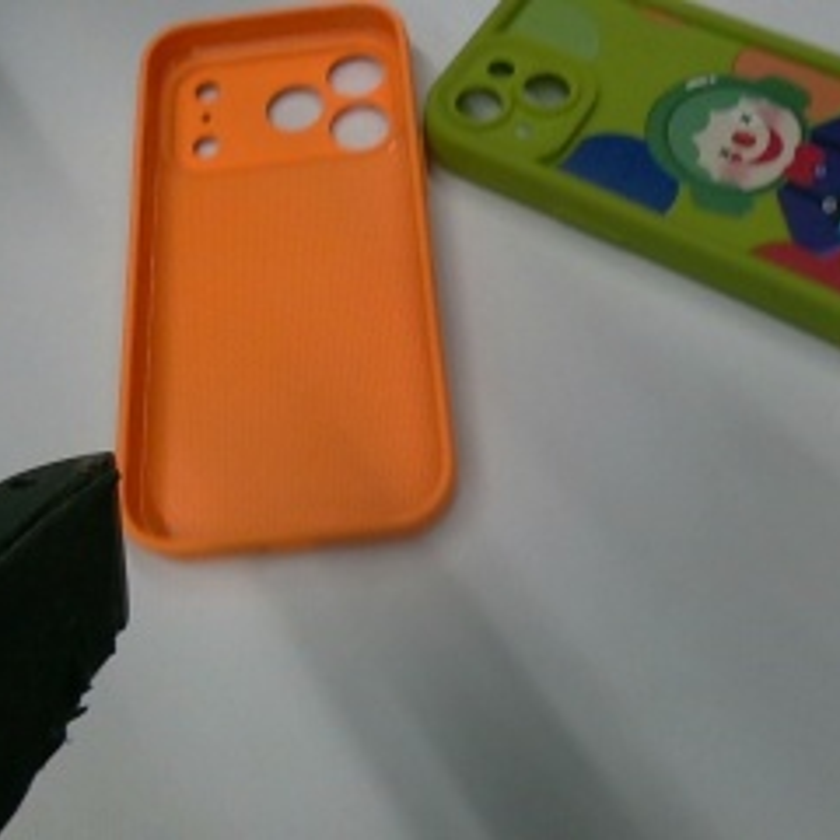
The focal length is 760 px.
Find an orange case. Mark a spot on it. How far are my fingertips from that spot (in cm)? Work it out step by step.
Where the fingertips would meet: pixel (475, 478), depth ≈ 11.2 cm
Orange case: pixel (285, 439), depth ≈ 17.9 cm
Forward = object depth - fingertip depth = 17.9 - 11.2 = 6.7 cm
Right of the fingertips ≈ -3.9 cm
Down from the fingertips ≈ -0.4 cm
Straight-line distance = √(forward² + right² + down²) = √(6.7² + (-3.9)² + (-0.4)²) = 7.8 cm
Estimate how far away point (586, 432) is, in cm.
17.6
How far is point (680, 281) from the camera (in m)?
0.189
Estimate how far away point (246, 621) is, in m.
0.166
